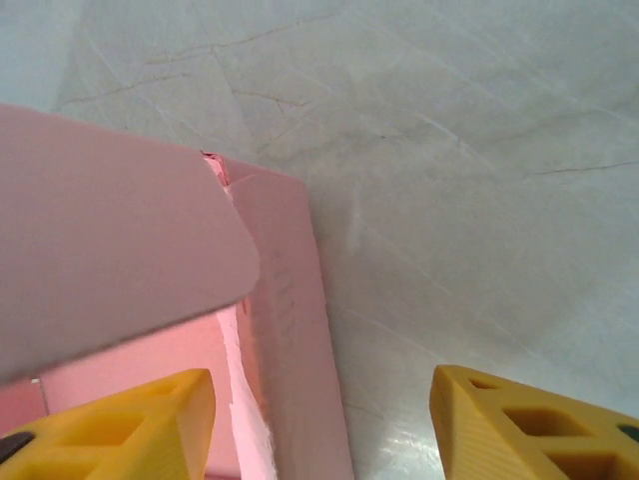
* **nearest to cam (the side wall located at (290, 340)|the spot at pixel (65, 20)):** side wall located at (290, 340)
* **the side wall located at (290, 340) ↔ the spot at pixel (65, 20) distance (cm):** 16.0
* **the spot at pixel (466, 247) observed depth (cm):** 10.8
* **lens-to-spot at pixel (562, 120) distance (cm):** 9.8
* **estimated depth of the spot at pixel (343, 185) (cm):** 12.0
